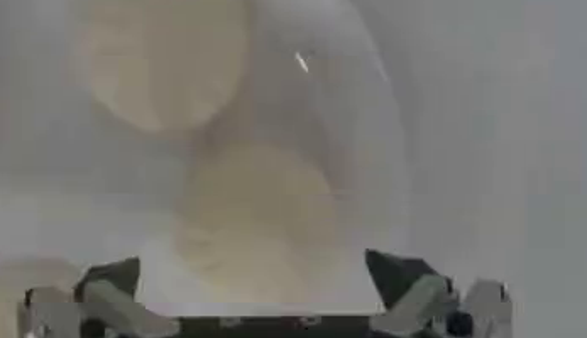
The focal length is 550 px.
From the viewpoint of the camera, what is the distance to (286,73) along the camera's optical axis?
0.271 m

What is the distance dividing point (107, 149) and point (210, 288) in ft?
0.274

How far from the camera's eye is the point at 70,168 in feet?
0.793

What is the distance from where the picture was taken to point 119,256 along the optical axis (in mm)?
253

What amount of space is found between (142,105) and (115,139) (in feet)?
0.066

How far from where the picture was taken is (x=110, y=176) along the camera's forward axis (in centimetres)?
24.9

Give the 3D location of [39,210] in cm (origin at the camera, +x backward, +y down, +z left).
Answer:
(-23.8, 1.9, 11.4)

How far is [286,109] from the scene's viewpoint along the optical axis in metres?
0.274

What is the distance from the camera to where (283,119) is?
0.274 metres

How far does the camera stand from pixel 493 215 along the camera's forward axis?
34.0 centimetres

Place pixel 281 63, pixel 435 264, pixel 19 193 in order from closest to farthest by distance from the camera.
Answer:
pixel 19 193
pixel 281 63
pixel 435 264

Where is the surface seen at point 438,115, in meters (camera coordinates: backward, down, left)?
(-0.321, -0.031, -0.081)

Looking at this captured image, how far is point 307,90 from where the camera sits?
10.81 inches

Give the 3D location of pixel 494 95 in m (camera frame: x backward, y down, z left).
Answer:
(-0.336, -0.044, -0.117)

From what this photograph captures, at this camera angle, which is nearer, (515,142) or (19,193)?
(19,193)

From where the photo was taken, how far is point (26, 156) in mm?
234

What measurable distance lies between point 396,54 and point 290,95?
7.3cm

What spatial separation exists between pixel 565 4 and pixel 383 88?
0.154 meters

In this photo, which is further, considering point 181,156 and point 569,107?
point 569,107

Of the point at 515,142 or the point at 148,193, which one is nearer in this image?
the point at 148,193

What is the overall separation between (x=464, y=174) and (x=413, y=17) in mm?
94

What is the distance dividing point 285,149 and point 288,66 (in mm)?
41

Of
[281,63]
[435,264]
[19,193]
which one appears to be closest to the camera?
[19,193]
